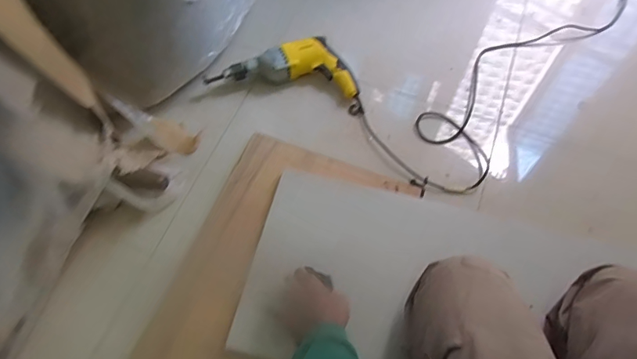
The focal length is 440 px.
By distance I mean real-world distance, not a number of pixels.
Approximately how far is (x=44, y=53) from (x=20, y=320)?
1.505ft

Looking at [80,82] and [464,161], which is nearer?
[80,82]

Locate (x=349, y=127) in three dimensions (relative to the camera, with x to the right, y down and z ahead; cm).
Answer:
(7.2, -12.3, 104.6)

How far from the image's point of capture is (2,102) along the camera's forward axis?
57.6 cm

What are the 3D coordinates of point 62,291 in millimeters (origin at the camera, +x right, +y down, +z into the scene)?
(-521, 227, 876)

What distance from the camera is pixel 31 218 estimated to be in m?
0.700

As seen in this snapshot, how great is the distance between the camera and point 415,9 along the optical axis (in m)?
1.577

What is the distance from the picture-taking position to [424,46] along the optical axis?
170.1 centimetres

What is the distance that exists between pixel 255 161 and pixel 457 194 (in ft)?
1.458

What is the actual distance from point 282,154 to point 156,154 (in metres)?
0.272

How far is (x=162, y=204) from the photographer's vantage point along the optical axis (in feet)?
2.940

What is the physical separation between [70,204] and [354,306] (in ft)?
1.784

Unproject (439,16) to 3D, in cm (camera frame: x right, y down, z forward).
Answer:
(42.8, -57.7, 158.4)

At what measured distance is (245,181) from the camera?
0.955 m

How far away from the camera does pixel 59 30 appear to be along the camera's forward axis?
2.562ft

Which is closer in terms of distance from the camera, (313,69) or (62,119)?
(62,119)

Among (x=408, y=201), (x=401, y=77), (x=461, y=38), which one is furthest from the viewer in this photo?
(x=401, y=77)

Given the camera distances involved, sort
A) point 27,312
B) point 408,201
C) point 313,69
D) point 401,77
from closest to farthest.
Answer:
point 27,312 → point 408,201 → point 313,69 → point 401,77

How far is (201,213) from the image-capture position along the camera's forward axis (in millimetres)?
965

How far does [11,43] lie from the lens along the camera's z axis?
1.932 feet

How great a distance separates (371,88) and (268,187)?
354mm

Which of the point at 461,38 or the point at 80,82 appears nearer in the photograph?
the point at 80,82

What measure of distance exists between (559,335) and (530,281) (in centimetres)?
13.2
